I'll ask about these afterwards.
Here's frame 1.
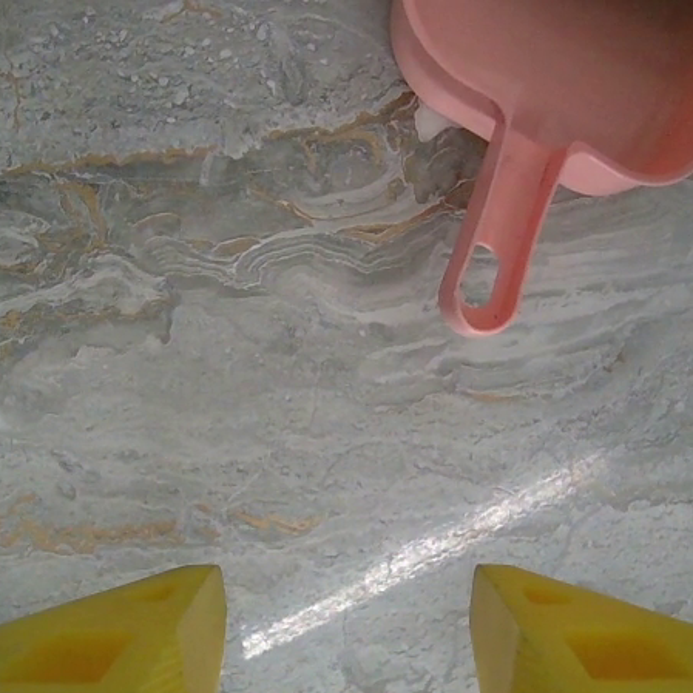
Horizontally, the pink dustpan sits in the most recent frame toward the right.
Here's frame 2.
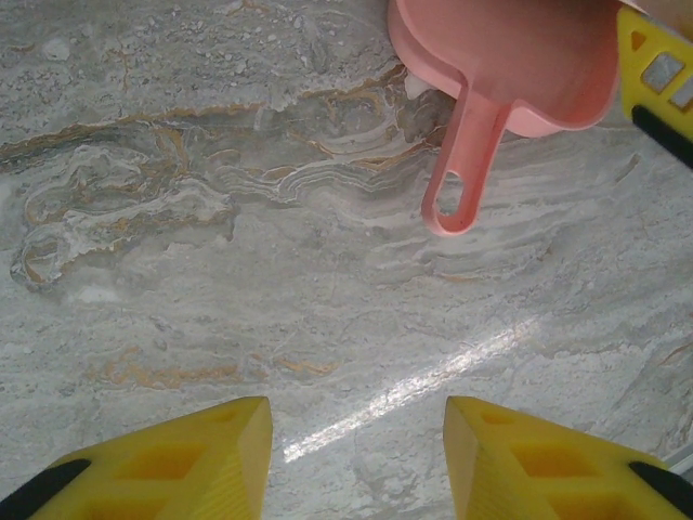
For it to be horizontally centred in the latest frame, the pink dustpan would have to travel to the left.
